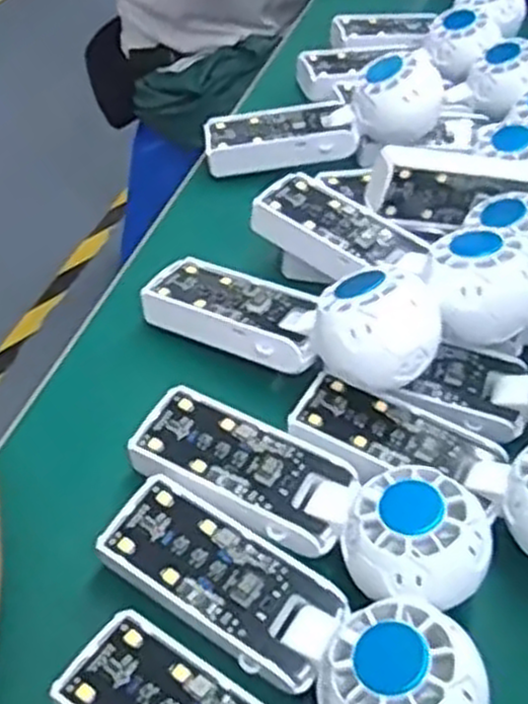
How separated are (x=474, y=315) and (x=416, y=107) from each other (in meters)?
0.196

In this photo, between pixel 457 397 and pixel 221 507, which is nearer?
pixel 221 507

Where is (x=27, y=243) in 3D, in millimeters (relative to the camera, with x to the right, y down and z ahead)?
(-552, -254, 1863)

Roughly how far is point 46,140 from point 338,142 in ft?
4.605

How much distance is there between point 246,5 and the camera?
0.996m

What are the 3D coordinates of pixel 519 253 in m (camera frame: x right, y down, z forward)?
(0.131, -0.050, 0.411)

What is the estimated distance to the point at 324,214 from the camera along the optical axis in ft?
1.579

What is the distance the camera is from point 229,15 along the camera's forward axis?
100.1cm

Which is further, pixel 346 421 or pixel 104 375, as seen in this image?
pixel 104 375

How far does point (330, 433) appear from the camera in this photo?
40.9cm

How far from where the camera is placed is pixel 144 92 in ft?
3.488

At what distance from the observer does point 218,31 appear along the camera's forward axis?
1004 millimetres

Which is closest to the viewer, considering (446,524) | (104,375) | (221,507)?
(446,524)

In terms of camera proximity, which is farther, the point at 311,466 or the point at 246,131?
the point at 246,131

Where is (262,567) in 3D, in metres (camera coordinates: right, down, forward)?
(-0.001, 0.095, 0.356)

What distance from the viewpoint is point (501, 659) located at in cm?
37.2

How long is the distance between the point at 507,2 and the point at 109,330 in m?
0.473

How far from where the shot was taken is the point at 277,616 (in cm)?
34.9

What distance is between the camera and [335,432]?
410mm

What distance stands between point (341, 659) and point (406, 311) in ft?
0.537

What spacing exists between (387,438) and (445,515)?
7.3cm

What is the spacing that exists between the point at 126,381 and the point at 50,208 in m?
1.500

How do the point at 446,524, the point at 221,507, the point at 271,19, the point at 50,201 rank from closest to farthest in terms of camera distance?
the point at 446,524 < the point at 221,507 < the point at 271,19 < the point at 50,201
